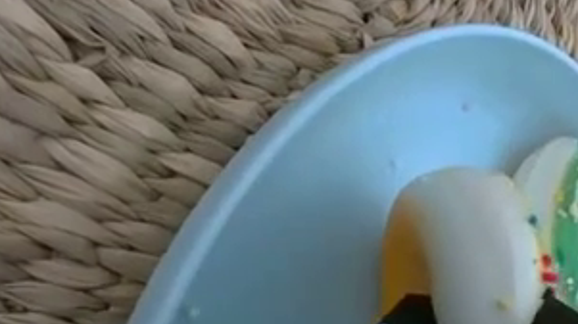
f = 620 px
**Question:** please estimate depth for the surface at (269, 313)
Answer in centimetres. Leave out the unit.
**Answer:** 9.9

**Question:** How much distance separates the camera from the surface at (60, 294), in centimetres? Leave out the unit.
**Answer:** 8.4

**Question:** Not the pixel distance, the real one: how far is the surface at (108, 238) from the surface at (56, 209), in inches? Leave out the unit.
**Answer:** 0.3

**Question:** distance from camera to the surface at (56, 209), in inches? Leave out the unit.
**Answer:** 3.3

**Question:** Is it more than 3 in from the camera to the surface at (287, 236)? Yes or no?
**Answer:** yes

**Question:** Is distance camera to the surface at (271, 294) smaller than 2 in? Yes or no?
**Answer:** no

